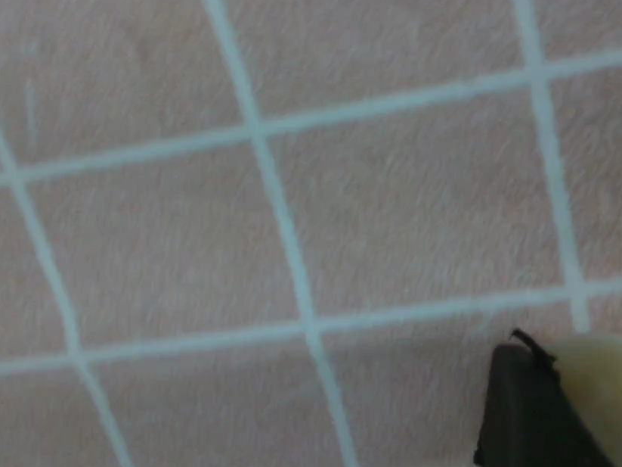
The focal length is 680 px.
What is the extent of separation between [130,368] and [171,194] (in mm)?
41

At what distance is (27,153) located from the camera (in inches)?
5.16

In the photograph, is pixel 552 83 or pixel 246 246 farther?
pixel 246 246

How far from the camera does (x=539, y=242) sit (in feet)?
0.38

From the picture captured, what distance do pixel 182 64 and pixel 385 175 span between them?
4.0 cm

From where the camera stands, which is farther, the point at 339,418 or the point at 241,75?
the point at 339,418

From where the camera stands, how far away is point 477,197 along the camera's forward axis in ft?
0.38

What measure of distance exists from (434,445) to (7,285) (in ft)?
0.30

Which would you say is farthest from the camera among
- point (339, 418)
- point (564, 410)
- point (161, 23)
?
point (339, 418)

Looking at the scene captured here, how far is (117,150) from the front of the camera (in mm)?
127

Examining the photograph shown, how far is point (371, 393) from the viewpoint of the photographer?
13.5 cm

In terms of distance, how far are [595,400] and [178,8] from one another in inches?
3.60

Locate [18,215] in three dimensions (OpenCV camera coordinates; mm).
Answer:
(-57, -4, 136)

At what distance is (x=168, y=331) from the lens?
13.9 cm

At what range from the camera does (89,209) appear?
0.13 meters

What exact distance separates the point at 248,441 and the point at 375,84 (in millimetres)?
80

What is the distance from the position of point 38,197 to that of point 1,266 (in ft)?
0.06

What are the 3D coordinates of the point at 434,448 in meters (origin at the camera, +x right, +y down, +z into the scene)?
(0.025, 0.043, 0.137)

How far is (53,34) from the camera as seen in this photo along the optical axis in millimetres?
122

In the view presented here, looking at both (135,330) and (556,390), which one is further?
(135,330)

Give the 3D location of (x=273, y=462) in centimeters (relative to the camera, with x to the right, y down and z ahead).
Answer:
(-0.8, 4.9, 14.6)

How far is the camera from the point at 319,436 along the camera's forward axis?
5.56 inches

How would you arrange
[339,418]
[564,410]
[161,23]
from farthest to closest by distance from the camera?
[339,418] → [161,23] → [564,410]
